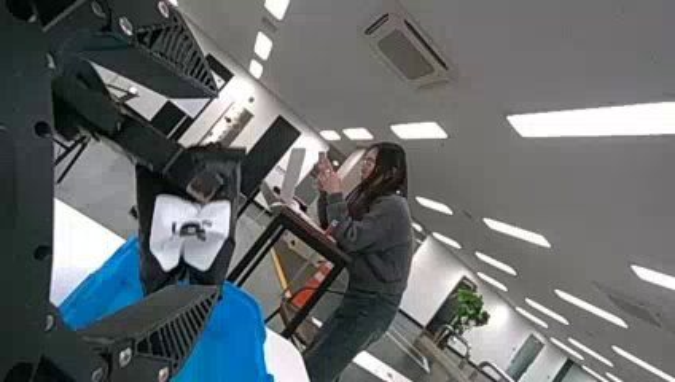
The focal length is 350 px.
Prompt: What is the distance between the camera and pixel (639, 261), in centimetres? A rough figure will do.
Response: 355 centimetres.

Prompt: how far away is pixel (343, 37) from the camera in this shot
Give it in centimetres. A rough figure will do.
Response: It's 372 centimetres away.

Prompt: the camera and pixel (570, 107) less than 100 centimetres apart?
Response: No.

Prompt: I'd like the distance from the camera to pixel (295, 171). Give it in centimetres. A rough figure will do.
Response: Depth: 158 centimetres.

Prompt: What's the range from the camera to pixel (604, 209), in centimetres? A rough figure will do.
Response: Pixel (604, 209) sits about 325 centimetres away.

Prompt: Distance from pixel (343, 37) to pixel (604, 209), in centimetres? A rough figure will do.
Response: I get 312 centimetres.

